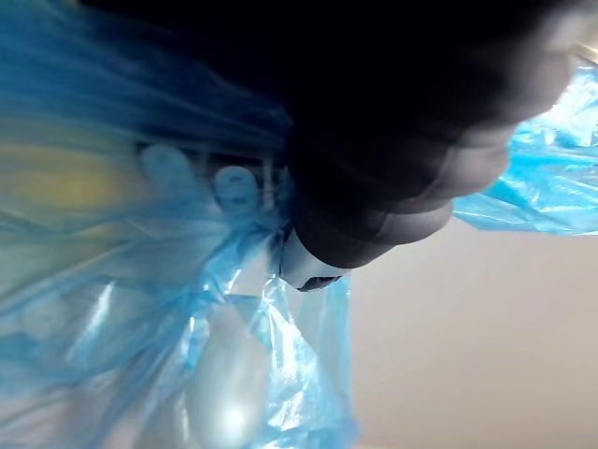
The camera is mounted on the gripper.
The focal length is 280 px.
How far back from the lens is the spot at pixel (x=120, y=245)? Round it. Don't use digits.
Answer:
twelve centimetres
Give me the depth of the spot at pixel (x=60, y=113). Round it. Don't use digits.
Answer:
eleven centimetres
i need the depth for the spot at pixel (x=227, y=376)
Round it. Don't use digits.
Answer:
thirteen centimetres
